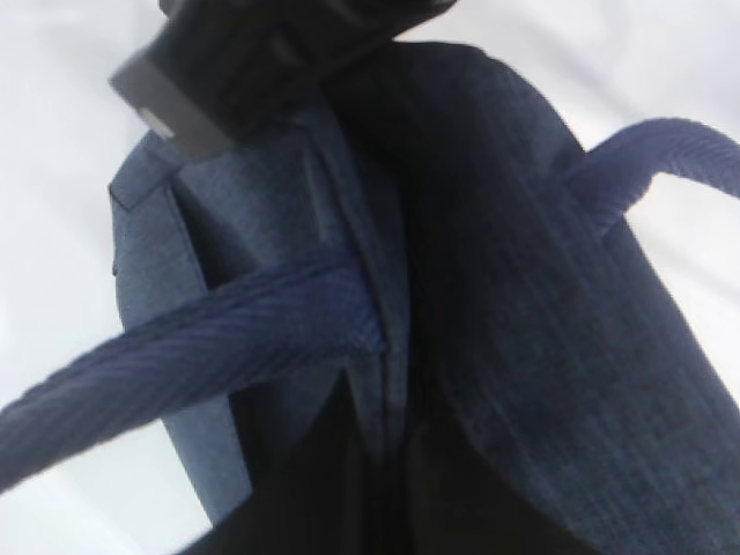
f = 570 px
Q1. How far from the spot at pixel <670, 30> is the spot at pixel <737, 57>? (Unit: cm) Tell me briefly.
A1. About 4.2 centimetres.

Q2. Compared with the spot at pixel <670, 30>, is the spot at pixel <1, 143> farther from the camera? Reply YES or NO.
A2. NO

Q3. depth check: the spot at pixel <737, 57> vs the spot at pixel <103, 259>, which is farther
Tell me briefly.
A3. The spot at pixel <737, 57>.

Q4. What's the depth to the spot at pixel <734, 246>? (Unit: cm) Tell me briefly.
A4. Roughly 30.8 centimetres from the viewpoint.

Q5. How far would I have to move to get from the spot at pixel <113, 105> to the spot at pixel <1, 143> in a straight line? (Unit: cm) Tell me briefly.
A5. Roughly 5.1 centimetres.

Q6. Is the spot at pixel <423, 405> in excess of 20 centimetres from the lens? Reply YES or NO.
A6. NO

